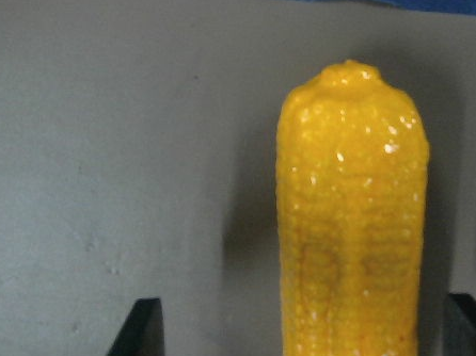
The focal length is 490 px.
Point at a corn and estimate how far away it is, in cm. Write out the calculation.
Pixel: (352, 143)
Endpoints: (279, 224), (422, 224)
Size in pixels = 422 - 279 = 143 px
Actual size ≈ 3.8 cm
Distance from the camera = focal length · actual size / size in pixels = 490 · 3.8 / 143 = 13.0 cm
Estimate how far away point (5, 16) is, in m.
0.154
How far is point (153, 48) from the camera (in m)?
0.155
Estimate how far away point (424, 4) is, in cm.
15.3
